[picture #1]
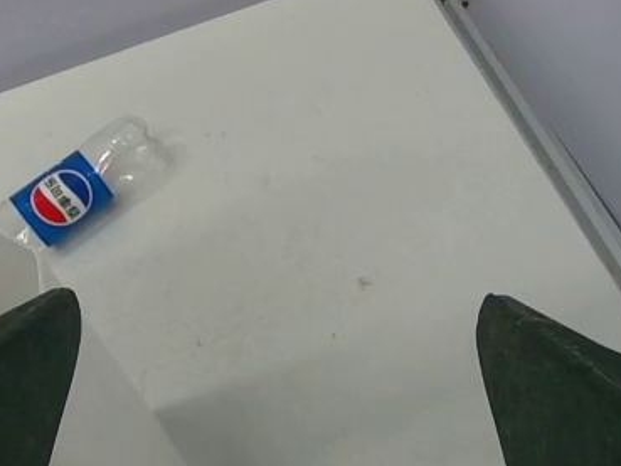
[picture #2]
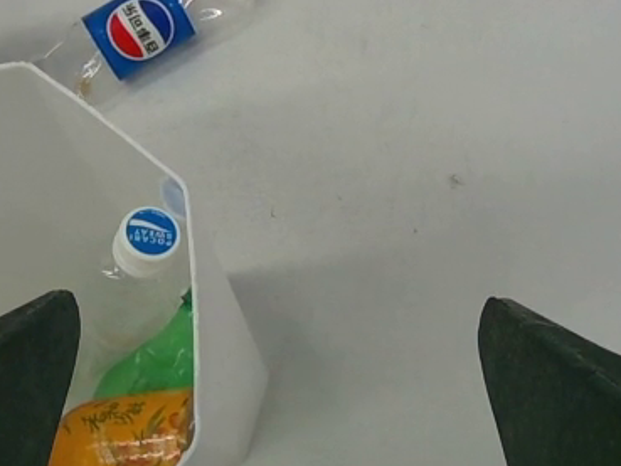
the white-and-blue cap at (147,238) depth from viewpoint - 31 cm
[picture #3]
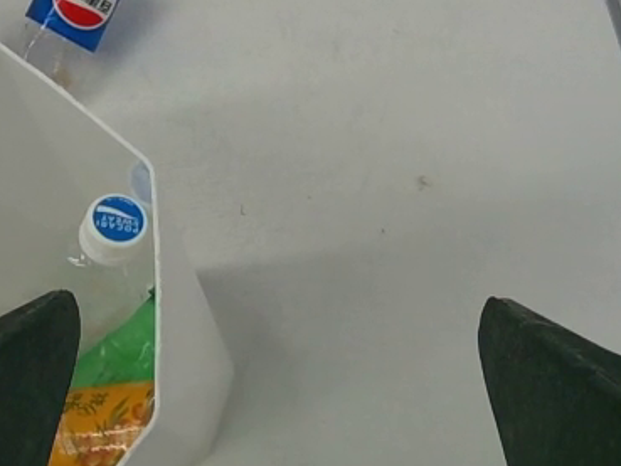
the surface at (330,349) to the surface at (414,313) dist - 7 cm
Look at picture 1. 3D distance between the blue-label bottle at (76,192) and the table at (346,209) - 24 cm
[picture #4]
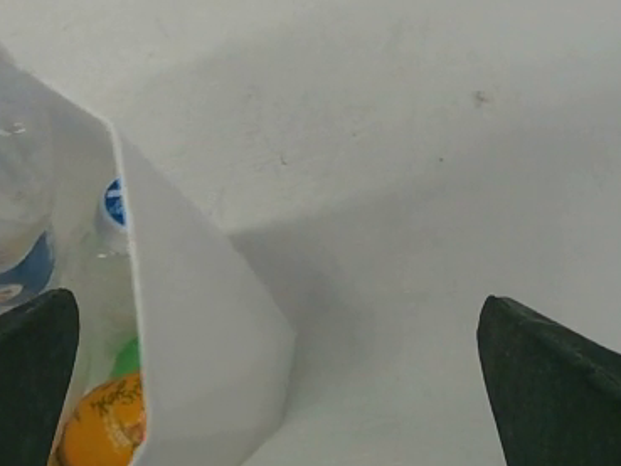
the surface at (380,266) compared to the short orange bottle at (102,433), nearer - The short orange bottle at (102,433)
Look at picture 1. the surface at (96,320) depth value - 57 cm
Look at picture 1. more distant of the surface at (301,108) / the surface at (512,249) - The surface at (301,108)
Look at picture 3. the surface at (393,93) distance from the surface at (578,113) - 15 cm
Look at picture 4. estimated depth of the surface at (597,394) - 9 cm
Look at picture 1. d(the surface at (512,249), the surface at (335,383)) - 18 cm
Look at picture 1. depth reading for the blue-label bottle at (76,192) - 59 cm
